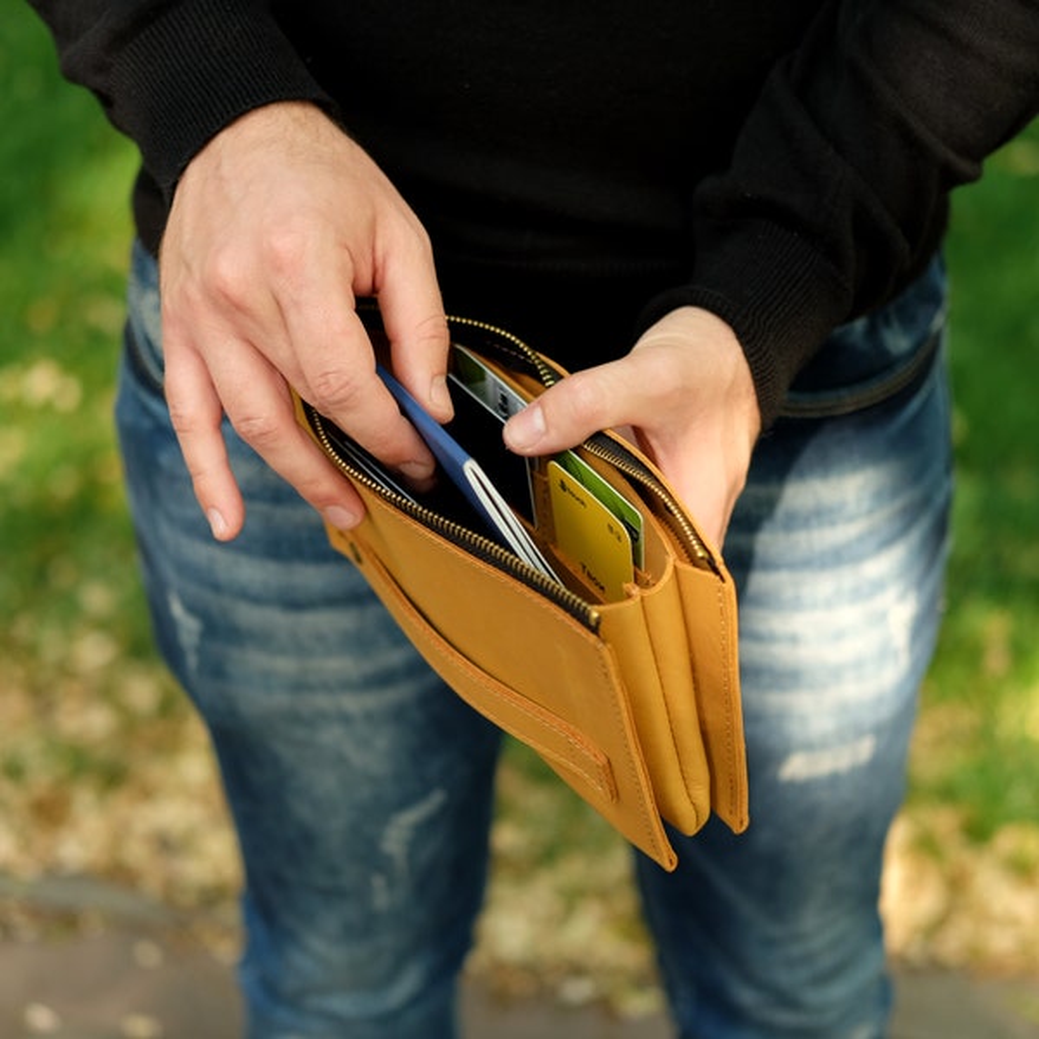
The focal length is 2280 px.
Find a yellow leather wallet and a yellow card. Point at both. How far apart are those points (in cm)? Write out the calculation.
Yellow leather wallet: pixel (561, 625), depth: about 81.7 cm
Yellow card: pixel (589, 534), depth: about 87.3 cm
Difference in the image plane: about 3.5 cm
Depth difference = 87.3 - 81.7 = 5.6 cm
Total distance = sqrt(difference in the image plane^2 + depth difference^2) = sqrt(3.5^2 + 5.6^2) = 6.6 cm
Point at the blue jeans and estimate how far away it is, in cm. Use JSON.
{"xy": [423, 757], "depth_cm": 107.6}
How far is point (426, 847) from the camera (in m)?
1.11
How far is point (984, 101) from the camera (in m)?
0.91
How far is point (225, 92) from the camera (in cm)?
90.8
